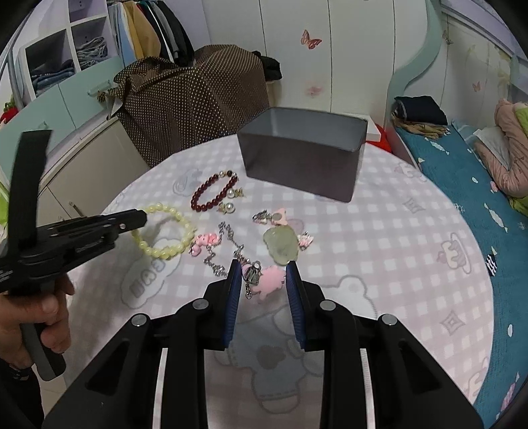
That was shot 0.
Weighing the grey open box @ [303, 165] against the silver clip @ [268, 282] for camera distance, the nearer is the silver clip.
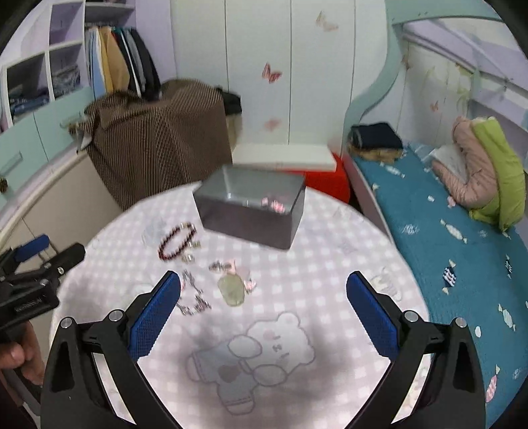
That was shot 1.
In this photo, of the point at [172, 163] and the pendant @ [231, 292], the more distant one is the point at [172, 163].
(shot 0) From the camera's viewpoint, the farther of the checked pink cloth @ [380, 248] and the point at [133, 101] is the point at [133, 101].
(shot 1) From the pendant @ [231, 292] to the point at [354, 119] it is 52.6 inches.
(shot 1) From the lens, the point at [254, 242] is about 11.4 inches away.
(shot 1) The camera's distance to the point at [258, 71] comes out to 41.3 inches.
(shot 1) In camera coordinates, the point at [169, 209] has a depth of 14.1 inches.
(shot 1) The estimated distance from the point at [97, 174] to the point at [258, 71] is 42.3 inches.
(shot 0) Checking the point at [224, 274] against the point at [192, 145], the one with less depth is the point at [224, 274].
